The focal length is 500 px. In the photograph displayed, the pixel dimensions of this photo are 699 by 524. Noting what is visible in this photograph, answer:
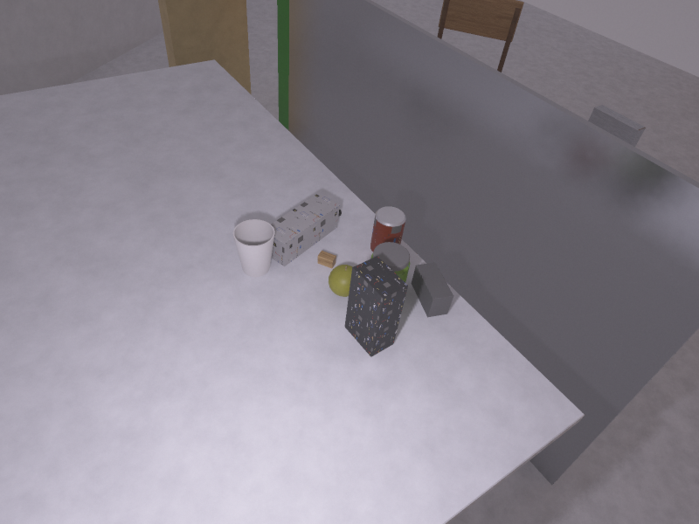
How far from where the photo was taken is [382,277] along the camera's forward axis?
932 millimetres

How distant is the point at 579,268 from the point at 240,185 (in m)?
0.929

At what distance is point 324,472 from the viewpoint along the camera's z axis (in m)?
0.847

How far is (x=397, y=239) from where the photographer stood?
1197mm

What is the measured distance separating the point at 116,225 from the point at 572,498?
162.1 centimetres

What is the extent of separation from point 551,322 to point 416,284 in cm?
51.1

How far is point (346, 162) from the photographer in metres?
2.054

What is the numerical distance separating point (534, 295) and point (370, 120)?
0.847 m

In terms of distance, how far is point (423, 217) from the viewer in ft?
5.733

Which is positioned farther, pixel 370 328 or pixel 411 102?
pixel 411 102

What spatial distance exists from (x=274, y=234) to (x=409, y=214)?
77.3 centimetres

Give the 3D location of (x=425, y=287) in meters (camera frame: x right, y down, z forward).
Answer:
(0.168, 0.057, 1.098)

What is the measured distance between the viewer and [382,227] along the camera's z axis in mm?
1170

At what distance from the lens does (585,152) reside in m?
1.149

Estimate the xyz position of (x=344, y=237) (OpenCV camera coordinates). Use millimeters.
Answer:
(-12, -64, 1279)

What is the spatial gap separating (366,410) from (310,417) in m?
0.105

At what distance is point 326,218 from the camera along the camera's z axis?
1232 millimetres

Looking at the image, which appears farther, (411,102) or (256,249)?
(411,102)

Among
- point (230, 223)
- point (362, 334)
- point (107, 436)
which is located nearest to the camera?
point (107, 436)

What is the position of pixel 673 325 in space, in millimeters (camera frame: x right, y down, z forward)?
(724, 142, 1116)

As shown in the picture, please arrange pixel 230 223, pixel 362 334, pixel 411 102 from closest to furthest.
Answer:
pixel 362 334 → pixel 230 223 → pixel 411 102

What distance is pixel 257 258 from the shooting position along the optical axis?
1.100 metres
